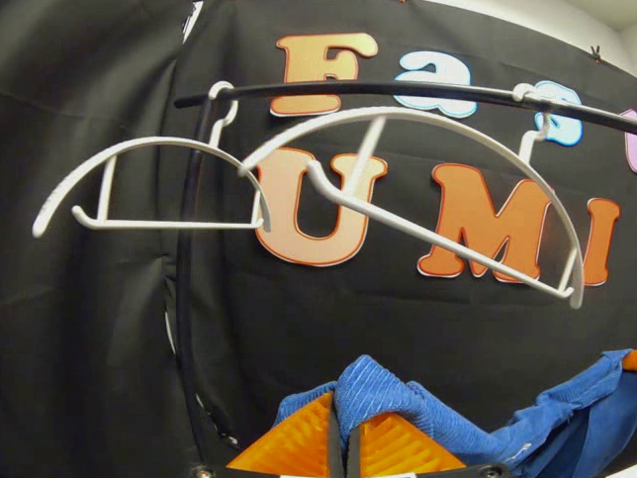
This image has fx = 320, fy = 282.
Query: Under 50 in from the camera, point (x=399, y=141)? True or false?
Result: True
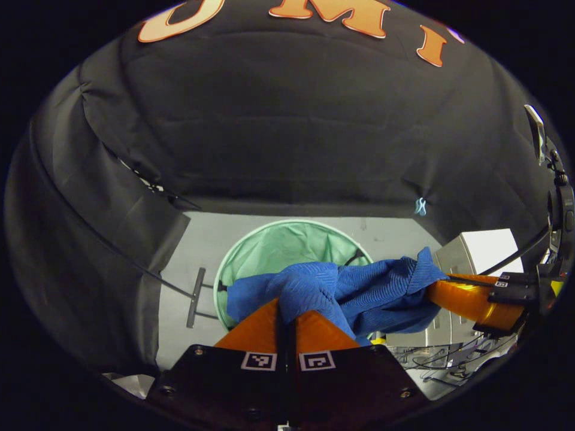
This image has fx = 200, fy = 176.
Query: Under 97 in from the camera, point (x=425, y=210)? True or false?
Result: True
